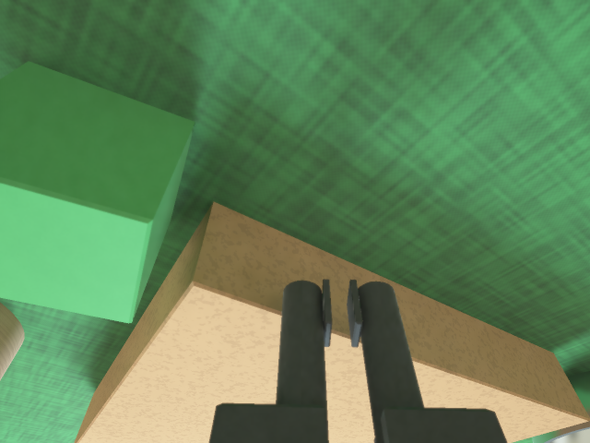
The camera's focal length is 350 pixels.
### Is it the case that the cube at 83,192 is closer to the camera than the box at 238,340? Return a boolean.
true

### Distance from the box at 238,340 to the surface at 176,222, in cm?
4.6

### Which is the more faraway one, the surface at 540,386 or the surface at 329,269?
surface at 540,386

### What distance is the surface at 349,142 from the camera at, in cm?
10.3

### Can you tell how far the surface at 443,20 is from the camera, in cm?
8.1

